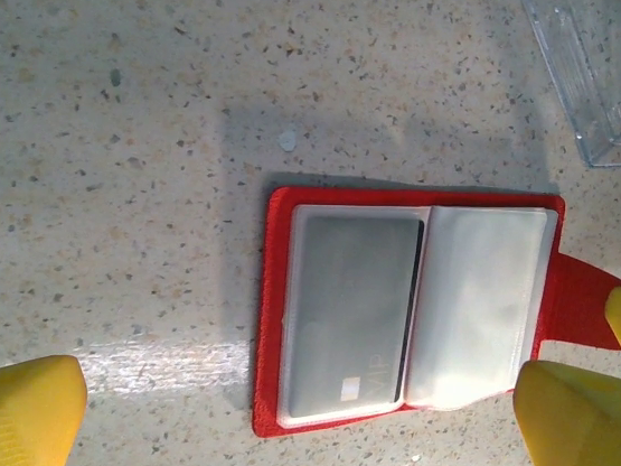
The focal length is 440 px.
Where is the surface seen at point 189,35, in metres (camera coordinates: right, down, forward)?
(-0.041, -0.068, 0.145)

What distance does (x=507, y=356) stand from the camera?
0.230 m

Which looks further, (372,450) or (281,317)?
(372,450)

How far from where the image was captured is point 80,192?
0.143 m

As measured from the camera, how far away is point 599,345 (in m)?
0.223

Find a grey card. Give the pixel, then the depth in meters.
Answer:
(354,307), 0.182 meters

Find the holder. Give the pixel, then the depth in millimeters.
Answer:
(275, 324), 176 millimeters

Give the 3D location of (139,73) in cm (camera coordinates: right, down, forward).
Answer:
(-5.7, -5.4, 14.2)

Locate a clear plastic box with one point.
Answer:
(594, 55)

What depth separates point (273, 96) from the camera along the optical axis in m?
0.160

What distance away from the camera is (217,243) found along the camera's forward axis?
6.48 inches

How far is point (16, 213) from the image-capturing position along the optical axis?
0.450ft

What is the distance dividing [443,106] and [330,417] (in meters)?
0.143

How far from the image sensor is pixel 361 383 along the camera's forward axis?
19.2 centimetres

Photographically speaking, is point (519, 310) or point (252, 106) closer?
point (252, 106)

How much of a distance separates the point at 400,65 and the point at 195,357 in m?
0.143

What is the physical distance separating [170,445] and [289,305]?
0.247 ft

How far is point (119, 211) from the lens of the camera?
0.489 feet

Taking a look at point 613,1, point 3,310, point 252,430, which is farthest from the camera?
point 613,1

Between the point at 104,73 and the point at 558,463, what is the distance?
6.21 inches
